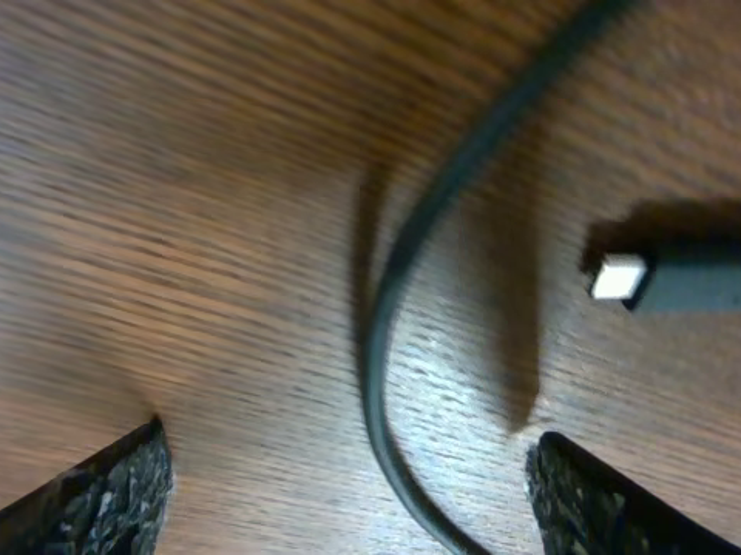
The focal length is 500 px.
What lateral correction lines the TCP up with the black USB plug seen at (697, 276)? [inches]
2.1 in to the right
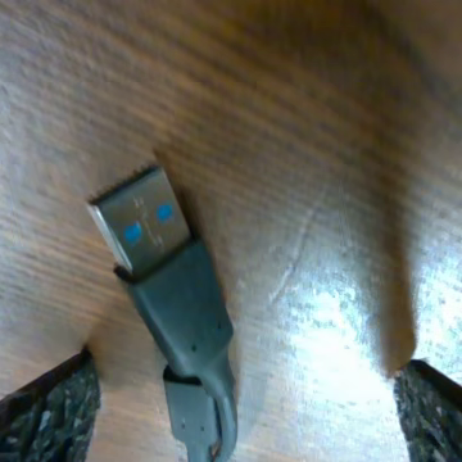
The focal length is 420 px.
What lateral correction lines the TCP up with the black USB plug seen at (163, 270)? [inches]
0.6 in to the left
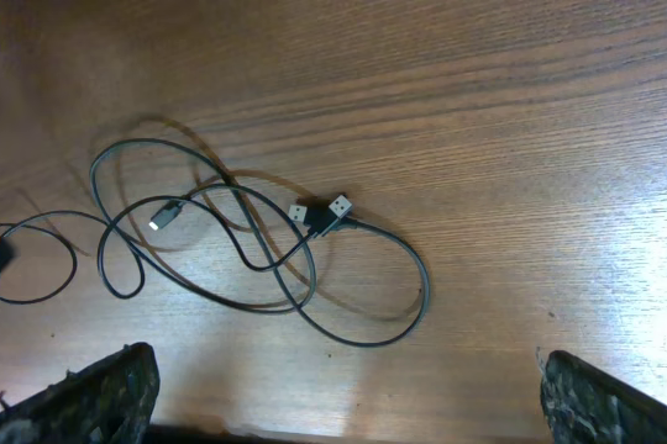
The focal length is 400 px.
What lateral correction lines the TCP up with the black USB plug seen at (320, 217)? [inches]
0.9 in to the left
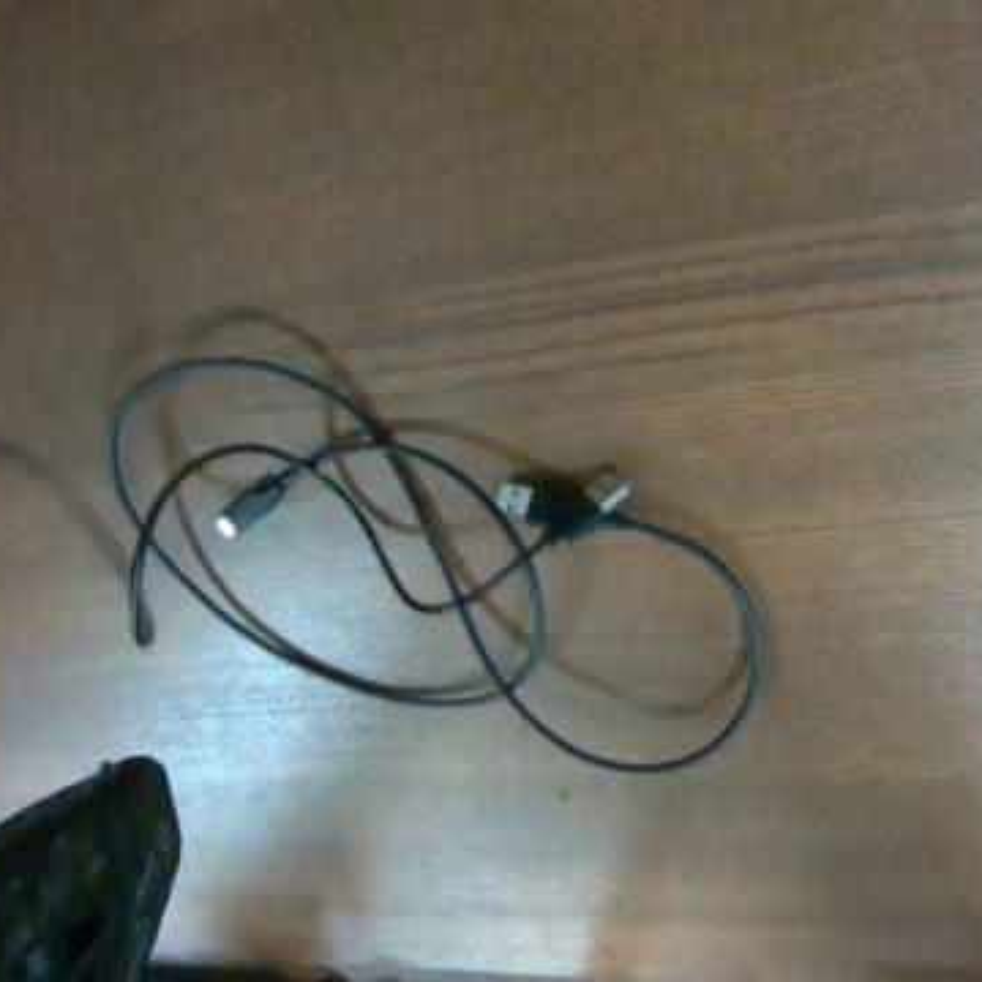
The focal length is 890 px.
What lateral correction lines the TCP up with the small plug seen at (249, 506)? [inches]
5.9 in to the left
